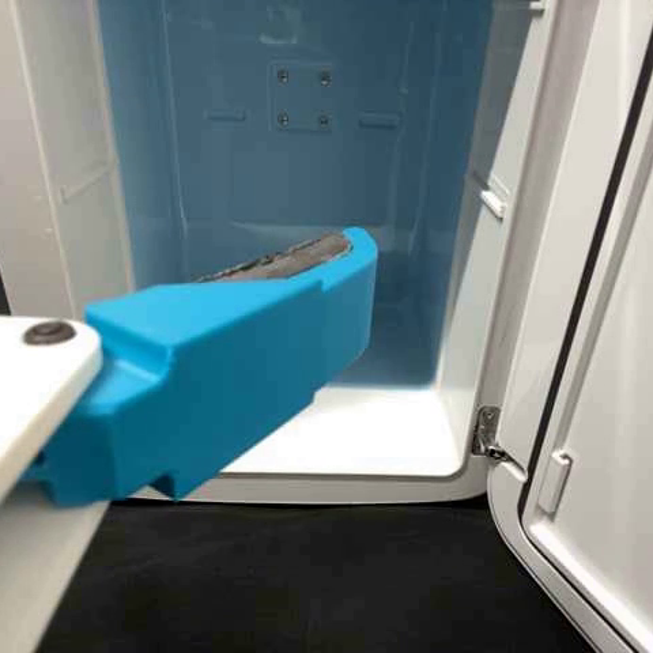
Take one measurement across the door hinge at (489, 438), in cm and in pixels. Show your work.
Real span ~ 2.7 cm
Endpoints: (489, 407), (489, 457)
Apparent span = 457 - 407 = 50 px
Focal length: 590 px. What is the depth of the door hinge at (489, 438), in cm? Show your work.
Distance = focal length * real span / apparent span = 590 * 2.7 / 50 = 31.9 cm
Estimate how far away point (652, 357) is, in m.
0.233
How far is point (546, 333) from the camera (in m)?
0.276
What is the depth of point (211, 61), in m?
0.420
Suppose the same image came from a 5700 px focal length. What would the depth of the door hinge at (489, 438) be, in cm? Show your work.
Distance = focal length * real span / apparent span = 5700 * 2.7 / 50 = 307.8 cm
